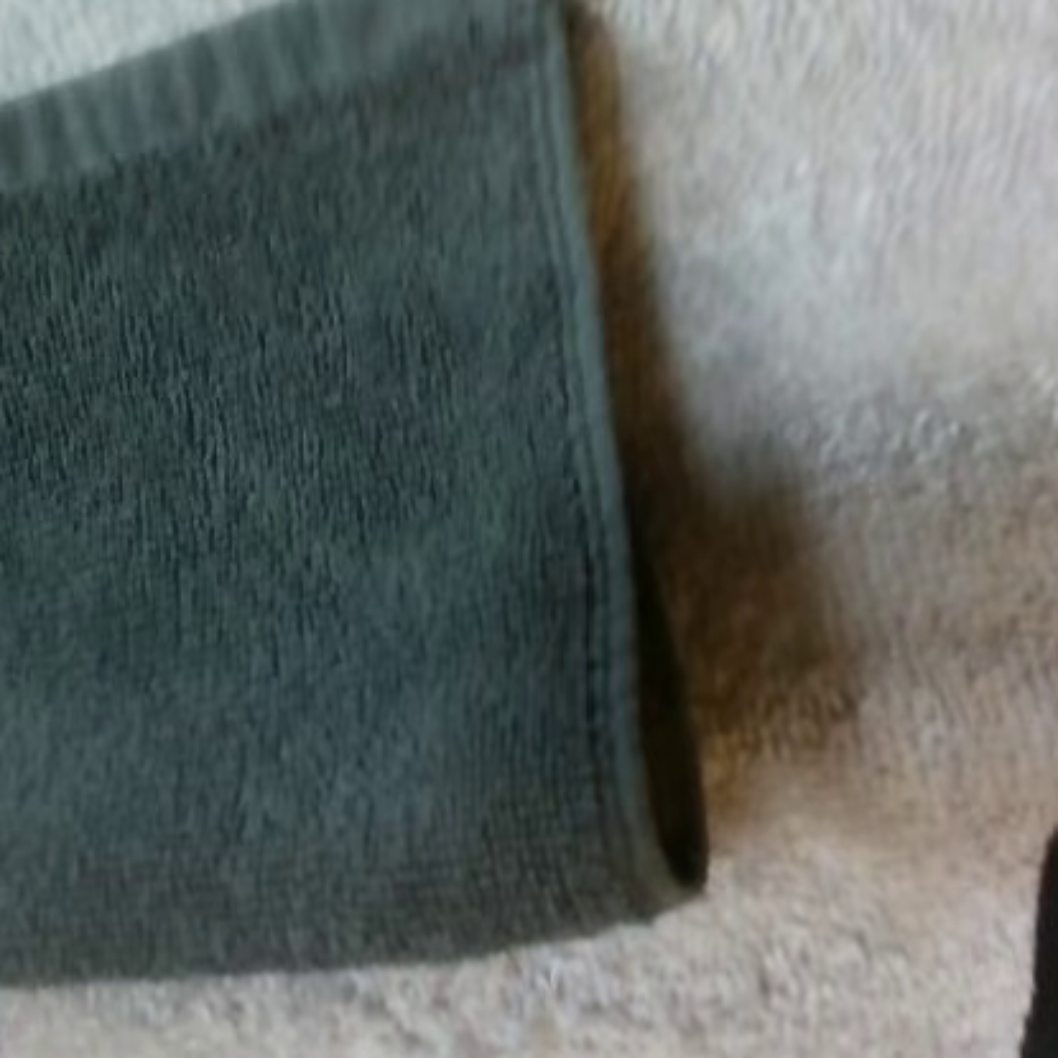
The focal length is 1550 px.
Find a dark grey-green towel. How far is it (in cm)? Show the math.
Position in the image: (103, 483)
Opposite edges: (7, 107), (158, 971)
Span in pixels = sqrt((158 - 7)^2 + (971 - 107)^2) = 877 px
Actual span: about 14.2 cm
Distance from the camera = focal length * actual span / span in pixels = 1550 * 14.2 / 877 = 25.1 cm
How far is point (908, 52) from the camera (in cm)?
20.2
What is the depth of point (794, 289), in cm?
21.0
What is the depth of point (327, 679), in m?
0.230
